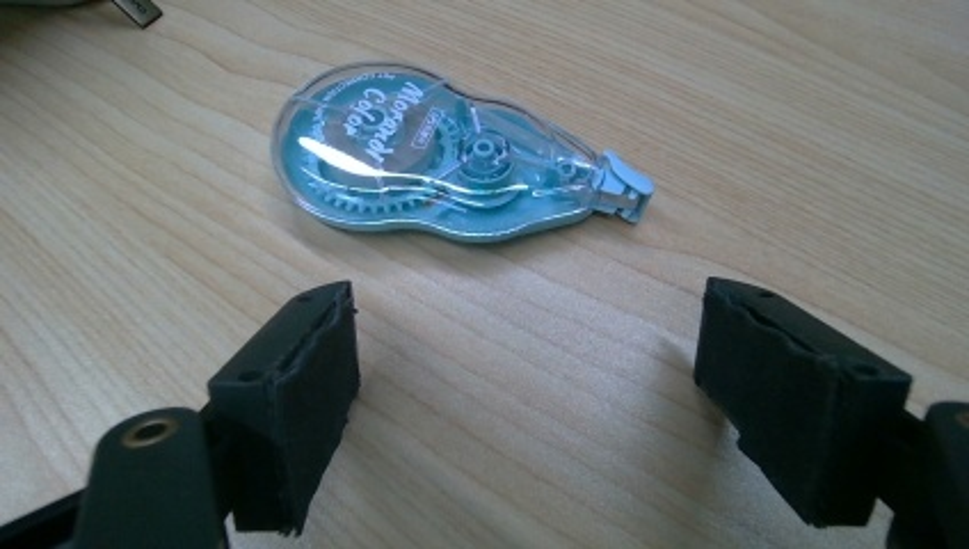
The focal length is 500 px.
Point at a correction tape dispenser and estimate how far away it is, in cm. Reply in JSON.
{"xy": [405, 154], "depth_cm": 11.8}
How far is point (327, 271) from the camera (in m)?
0.118
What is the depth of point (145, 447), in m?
0.054
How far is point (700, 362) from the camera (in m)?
0.098
